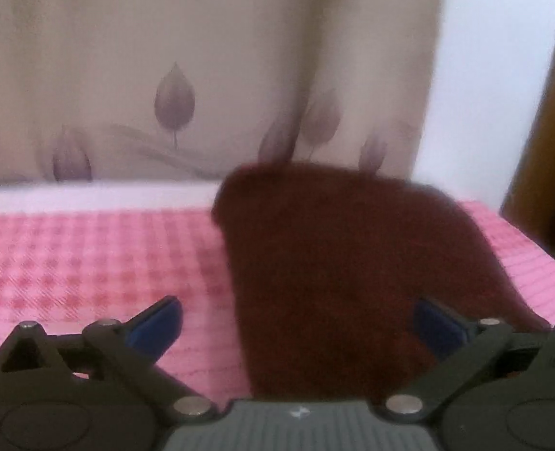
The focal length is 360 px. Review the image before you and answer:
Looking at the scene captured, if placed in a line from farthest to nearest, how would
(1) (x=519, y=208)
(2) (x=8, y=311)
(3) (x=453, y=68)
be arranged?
(1) (x=519, y=208), (3) (x=453, y=68), (2) (x=8, y=311)

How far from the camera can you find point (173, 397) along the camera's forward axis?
65 mm

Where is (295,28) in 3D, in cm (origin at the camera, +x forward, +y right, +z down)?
(41.3, 1.9, -24.6)

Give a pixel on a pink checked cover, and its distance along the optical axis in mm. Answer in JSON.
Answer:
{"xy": [62, 258], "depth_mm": 317}

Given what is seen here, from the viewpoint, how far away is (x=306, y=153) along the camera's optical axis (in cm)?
49.8

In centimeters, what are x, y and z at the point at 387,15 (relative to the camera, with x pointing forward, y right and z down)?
(43.2, 14.9, -29.1)

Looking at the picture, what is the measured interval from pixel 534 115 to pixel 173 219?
787 mm

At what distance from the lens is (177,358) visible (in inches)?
10.12

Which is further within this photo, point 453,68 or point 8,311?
point 453,68

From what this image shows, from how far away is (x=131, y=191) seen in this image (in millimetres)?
445

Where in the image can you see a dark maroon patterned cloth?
[351, 268]

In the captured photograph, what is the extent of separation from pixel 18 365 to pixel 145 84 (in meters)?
0.389

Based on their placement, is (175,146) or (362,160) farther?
(362,160)

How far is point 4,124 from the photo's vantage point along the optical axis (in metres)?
0.333

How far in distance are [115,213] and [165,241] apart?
0.083 meters

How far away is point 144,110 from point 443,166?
52.9 cm

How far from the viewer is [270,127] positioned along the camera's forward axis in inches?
19.16

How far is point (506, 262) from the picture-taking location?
1.373ft

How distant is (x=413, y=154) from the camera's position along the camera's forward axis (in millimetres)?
599
